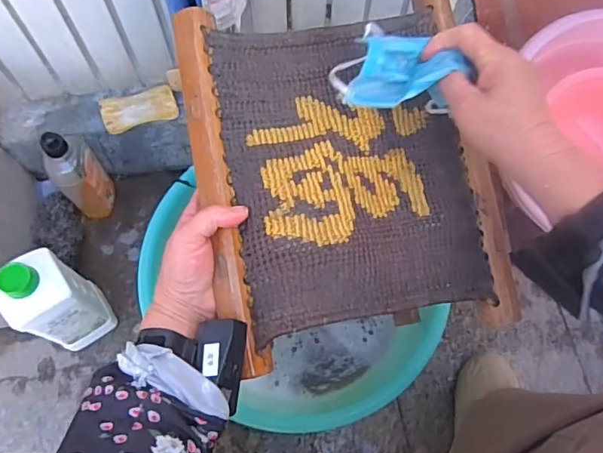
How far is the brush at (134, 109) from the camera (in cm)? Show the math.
Edge pixels: (101, 119), (176, 100)
Real size across the line of sight ≈ 11.7 cm
Size in pixels = √((176 - 101)² + (119 - 100)²) = 77 px
Focal length ≈ 520 px
Distance from the camera = focal length × real size / size in pixels = 520 × 11.7 / 77 = 79.0 cm
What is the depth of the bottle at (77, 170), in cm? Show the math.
Edge pixels: (45, 131), (106, 218)
Real size across the line of sight ≈ 16.1 cm
Size in pixels = √((106 - 45)² + (218 - 131)²) = 106 px
Distance from the camera = focal length × real size / size in pixels = 520 × 16.1 / 106 = 79.0 cm
